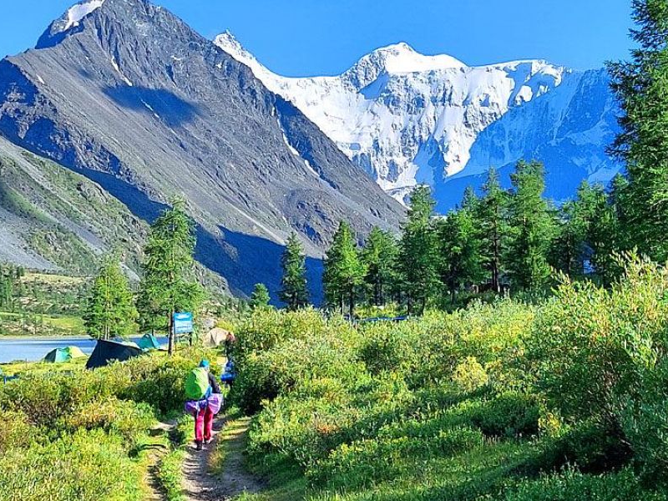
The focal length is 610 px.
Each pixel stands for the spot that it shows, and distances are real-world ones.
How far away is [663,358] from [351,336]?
19.6m

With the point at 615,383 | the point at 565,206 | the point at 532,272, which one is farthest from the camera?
the point at 565,206

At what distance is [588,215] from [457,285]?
1484 centimetres

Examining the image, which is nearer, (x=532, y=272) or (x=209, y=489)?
(x=209, y=489)

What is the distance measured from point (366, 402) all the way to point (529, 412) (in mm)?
5478

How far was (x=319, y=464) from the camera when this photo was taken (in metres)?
12.3

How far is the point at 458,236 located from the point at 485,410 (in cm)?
4220

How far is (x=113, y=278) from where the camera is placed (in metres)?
75.2

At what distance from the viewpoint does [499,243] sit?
52529 millimetres

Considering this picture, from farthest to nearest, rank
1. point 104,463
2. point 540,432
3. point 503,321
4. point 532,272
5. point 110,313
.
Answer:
point 110,313 → point 532,272 → point 503,321 → point 104,463 → point 540,432

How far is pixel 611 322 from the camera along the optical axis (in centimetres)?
775

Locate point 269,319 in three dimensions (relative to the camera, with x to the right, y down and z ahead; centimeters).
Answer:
(-282, 301, 2675)

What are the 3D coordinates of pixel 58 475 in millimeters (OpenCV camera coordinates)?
(-4876, 3977, 10862)

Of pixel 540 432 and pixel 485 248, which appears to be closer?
pixel 540 432

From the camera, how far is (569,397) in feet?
27.6

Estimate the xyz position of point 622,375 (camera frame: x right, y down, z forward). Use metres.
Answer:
(3.57, 1.54, 7.56)

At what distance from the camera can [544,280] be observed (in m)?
48.3

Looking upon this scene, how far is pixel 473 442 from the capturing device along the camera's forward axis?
37.0 ft

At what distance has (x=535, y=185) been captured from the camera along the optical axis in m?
50.4

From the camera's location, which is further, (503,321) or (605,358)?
(503,321)

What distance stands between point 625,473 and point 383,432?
675cm

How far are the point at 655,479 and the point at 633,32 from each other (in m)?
19.9

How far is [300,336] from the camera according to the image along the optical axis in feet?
84.1
